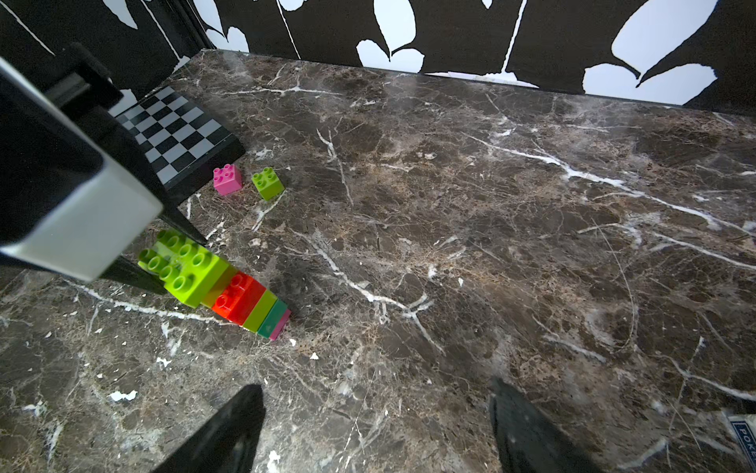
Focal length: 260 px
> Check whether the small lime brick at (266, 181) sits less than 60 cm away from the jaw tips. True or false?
true
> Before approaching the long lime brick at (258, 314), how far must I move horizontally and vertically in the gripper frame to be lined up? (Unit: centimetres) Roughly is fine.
left 10 cm, down 6 cm
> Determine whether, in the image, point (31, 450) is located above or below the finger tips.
below
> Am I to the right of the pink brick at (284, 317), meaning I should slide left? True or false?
true
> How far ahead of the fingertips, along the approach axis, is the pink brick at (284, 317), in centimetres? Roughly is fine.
14 cm
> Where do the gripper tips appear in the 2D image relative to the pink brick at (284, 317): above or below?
below
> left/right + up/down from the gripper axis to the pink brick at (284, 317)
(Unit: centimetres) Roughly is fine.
left 9 cm, down 9 cm
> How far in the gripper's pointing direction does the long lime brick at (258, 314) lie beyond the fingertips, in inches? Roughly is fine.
4 in
